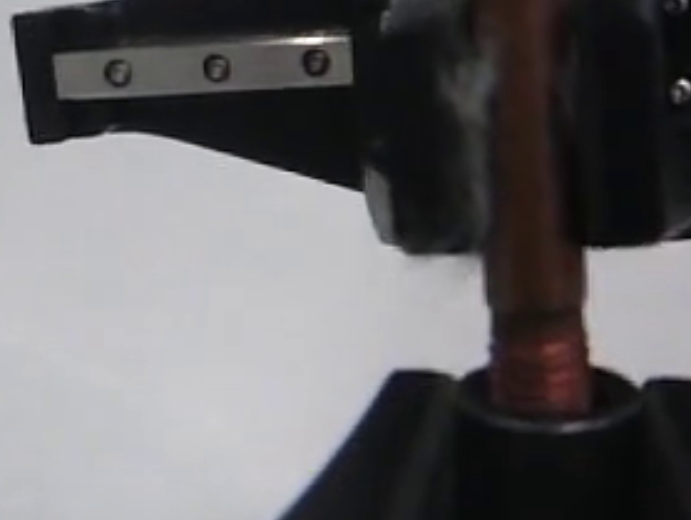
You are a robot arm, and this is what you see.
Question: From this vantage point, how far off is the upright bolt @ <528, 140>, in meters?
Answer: Approx. 0.108 m

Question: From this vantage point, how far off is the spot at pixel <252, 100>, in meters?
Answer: Approx. 0.215 m

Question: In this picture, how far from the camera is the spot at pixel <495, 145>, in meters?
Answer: Approx. 0.110 m

